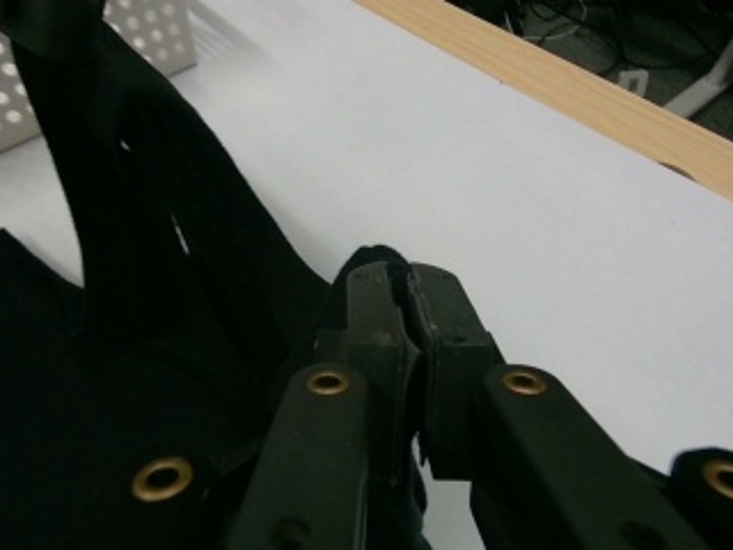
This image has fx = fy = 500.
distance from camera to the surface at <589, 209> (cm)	33.1
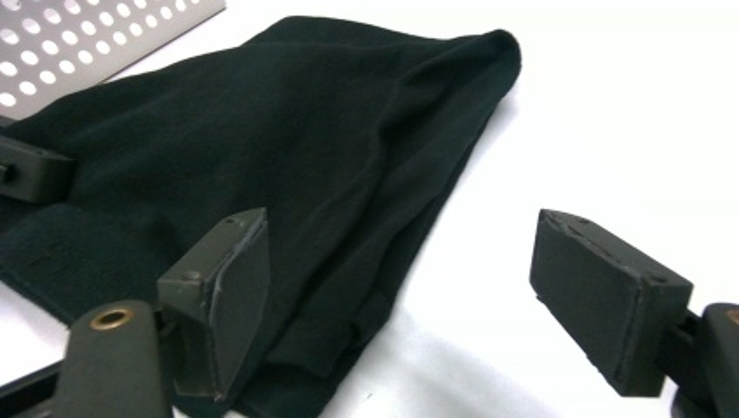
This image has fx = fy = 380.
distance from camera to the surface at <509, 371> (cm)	12.7
